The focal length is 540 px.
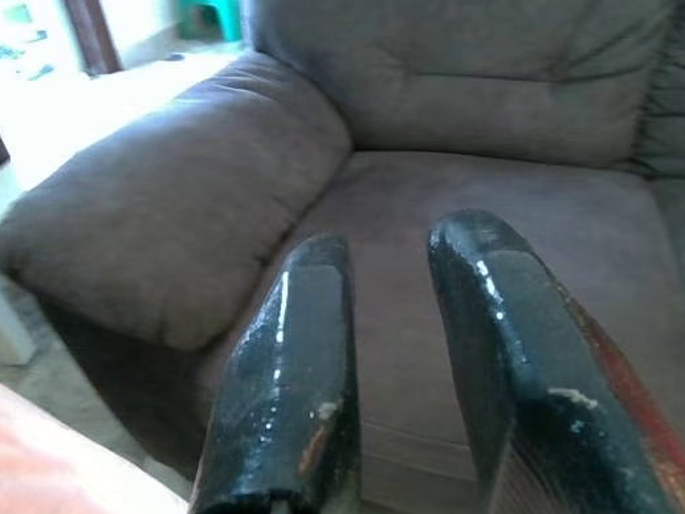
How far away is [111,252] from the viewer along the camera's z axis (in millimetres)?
523

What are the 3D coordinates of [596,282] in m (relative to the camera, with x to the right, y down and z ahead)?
(0.276, 0.028, 0.586)

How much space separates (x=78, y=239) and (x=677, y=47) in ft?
2.748

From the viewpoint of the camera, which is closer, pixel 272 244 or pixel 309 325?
pixel 309 325

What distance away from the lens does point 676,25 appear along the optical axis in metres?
0.777

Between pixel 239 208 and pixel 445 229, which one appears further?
pixel 239 208

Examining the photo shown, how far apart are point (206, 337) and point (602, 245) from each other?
473mm

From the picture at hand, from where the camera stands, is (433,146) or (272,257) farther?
(433,146)

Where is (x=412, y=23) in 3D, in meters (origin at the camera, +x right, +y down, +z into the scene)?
(0.107, -0.361, 0.830)

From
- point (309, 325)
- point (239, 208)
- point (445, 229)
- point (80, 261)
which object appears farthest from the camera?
point (239, 208)

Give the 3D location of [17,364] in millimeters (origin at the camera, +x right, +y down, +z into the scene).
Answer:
(-718, 238, 1166)

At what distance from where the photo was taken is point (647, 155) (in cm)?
83.1

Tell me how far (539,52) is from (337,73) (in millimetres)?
310

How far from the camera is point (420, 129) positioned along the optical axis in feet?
2.848

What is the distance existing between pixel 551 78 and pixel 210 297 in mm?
608

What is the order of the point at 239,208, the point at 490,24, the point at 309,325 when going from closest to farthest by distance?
the point at 309,325 < the point at 239,208 < the point at 490,24

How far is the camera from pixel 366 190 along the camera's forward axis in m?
0.786

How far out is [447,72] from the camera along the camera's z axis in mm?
838

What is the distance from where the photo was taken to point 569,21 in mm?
790

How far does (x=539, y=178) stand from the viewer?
2.627ft

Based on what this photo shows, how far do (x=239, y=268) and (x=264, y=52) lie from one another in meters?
0.491

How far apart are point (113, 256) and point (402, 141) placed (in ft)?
1.715

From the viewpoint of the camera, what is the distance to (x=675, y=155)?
2.680 ft
